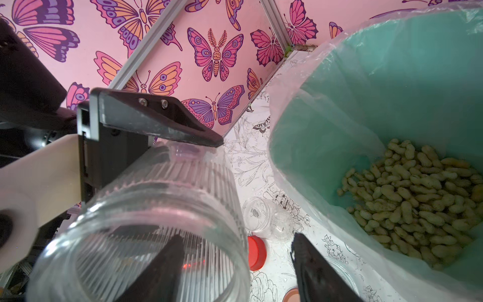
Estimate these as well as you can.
How far into the scene is the lined bin at x=365, y=91, counting from the camera in cm?
=> 25.3
how far is the moldy peanuts at x=413, y=198 in front of gripper along the direction its pointing
Use cm.
=> 15.1
What's the sideways correction so the jaws line up with the lined bin at x=365, y=91 in cm? Use signs: + is right.
=> 18.9
Looking down from my wrist, is the moldy peanuts at x=413, y=198 off to my left? (Y/N)
=> N
